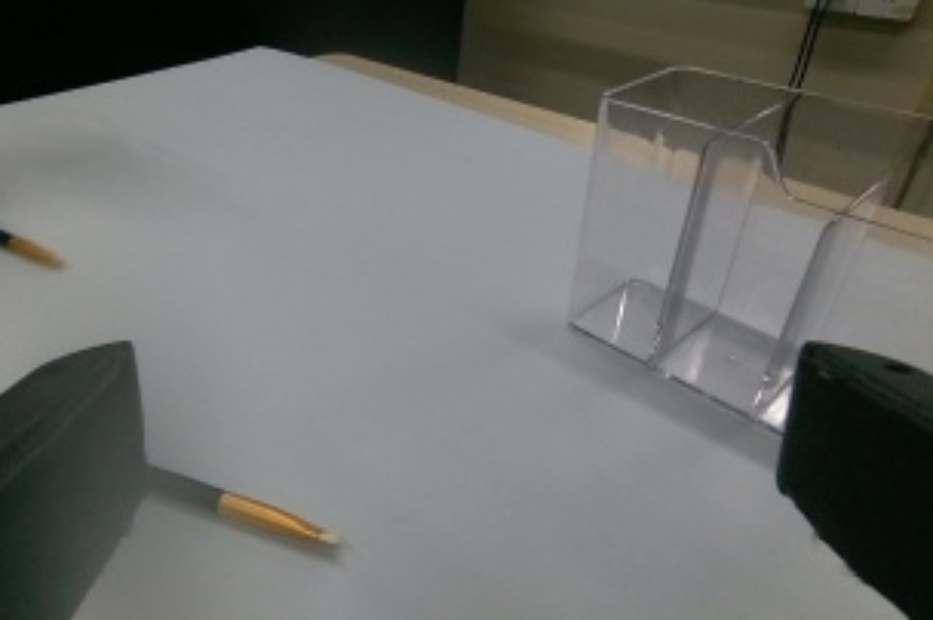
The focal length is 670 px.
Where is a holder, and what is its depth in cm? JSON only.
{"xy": [802, 216], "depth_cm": 19.9}
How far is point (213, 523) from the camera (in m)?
0.210
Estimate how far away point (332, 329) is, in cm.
29.3
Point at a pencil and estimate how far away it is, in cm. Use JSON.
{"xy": [237, 507], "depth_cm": 20.7}
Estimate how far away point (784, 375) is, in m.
0.224
